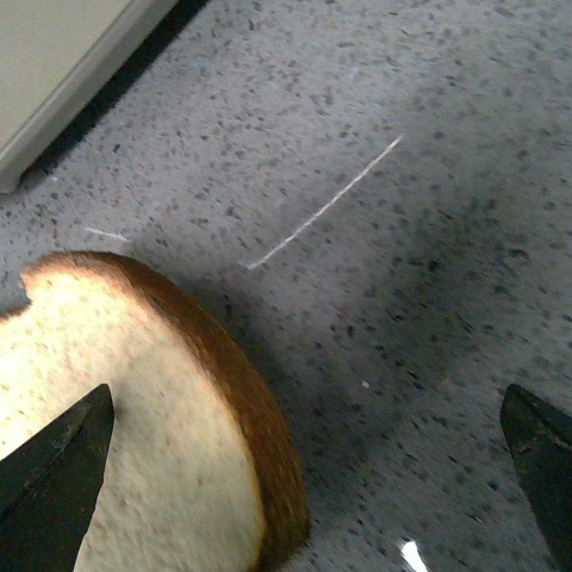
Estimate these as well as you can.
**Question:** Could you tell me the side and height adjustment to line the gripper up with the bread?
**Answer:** Left: 1.9cm, down: 1.0cm.

